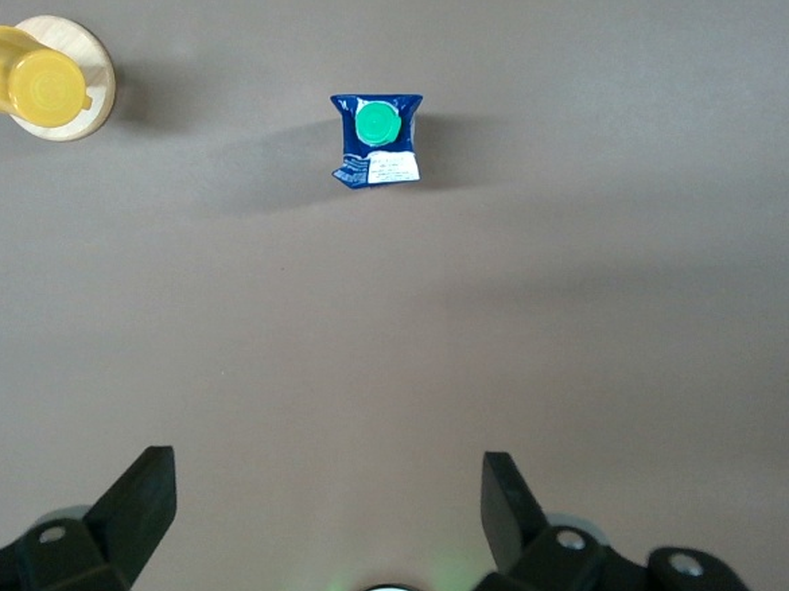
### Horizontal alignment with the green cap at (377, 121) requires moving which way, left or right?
Right.

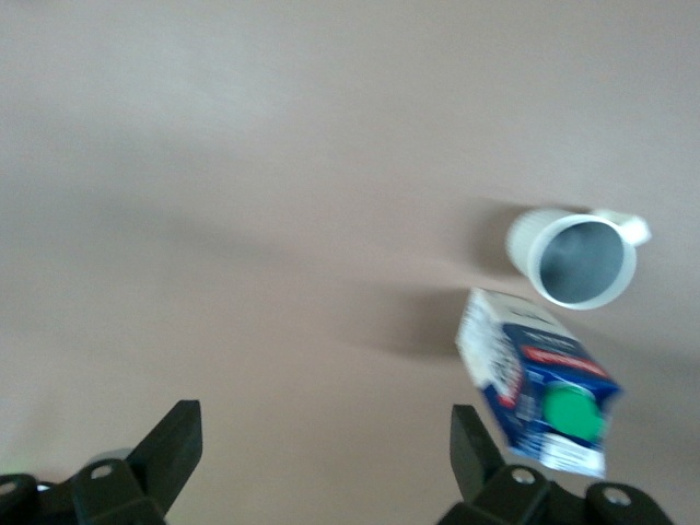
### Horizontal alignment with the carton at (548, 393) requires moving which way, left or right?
Right.

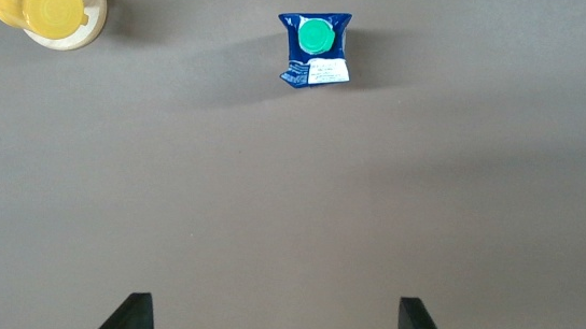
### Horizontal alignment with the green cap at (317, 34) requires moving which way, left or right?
Right.

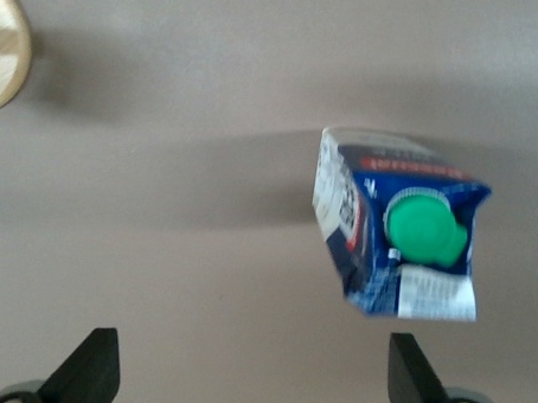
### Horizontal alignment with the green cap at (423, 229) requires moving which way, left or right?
Right.

